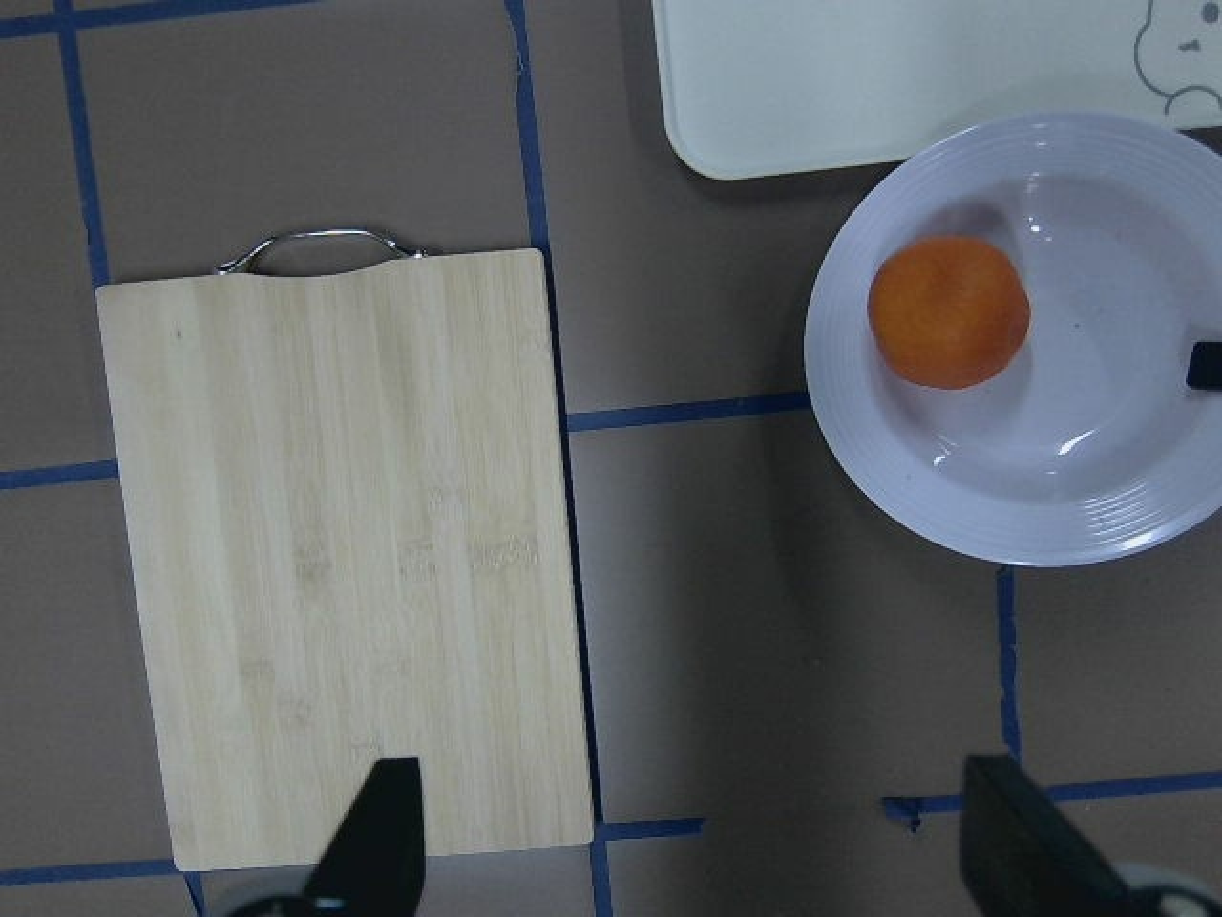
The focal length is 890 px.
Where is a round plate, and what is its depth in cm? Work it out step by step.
Pixel: (1083, 457)
Edge pixels: (1012, 119), (1012, 562)
Size in the image = 562 - 119 = 443 px
Physical size ≈ 22.4 cm
Distance from the camera = focal length * physical size / size in the image = 890 * 22.4 / 443 = 45.0 cm
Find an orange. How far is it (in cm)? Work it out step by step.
Pixel: (948, 297)
Edge pixels: (869, 312), (1028, 312)
Size in the image = 1028 - 869 = 159 px
Physical size ≈ 7.6 cm
Distance from the camera = focal length * physical size / size in the image = 890 * 7.6 / 159 = 42.5 cm
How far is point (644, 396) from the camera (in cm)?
48.8
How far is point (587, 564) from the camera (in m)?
0.498
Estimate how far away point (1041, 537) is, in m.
0.463
